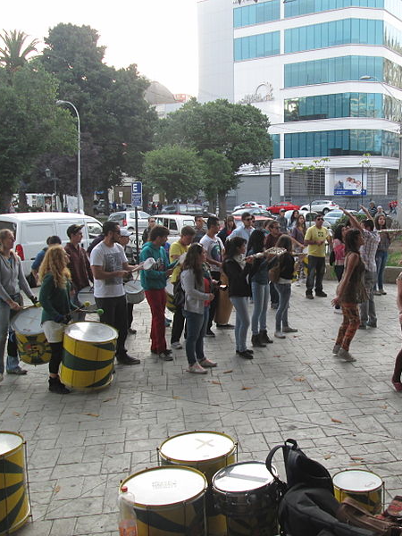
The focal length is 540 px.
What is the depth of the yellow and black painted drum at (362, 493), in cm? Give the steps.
Edges: (333, 491), (385, 491)
Real size ≈ 33.5 cm
Size in pixels = 385 - 333 = 52 px
Depth = focal length × real size / size in pixels = 540 × 33.5 / 52 = 347.9 cm
